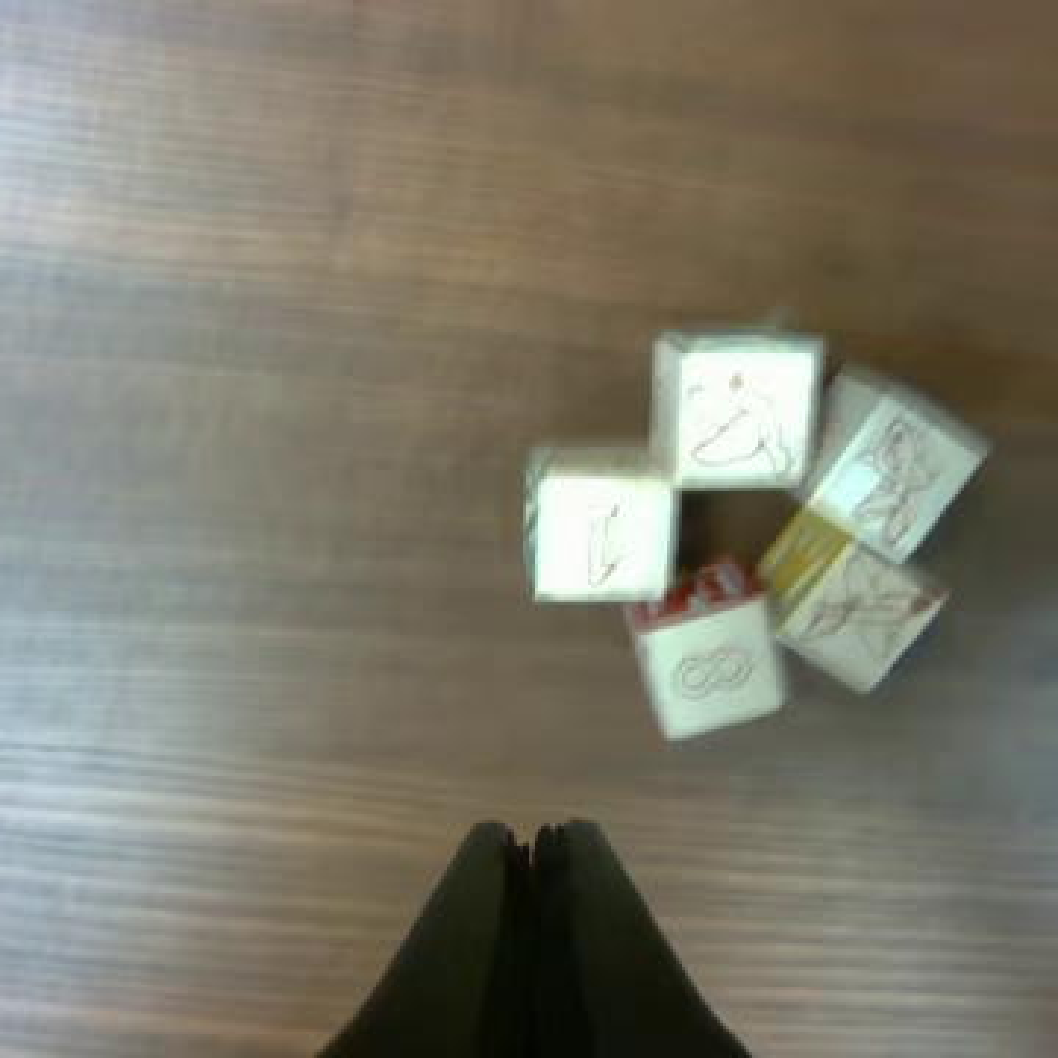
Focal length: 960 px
Is the bird cube at <700, 630> small enough across to fit a 4.1 centimetres opening?
Options: Yes | No
Yes
Range to the bird cube at <700, 630>?
Options: 21.8 centimetres | 10.6 centimetres
21.8 centimetres
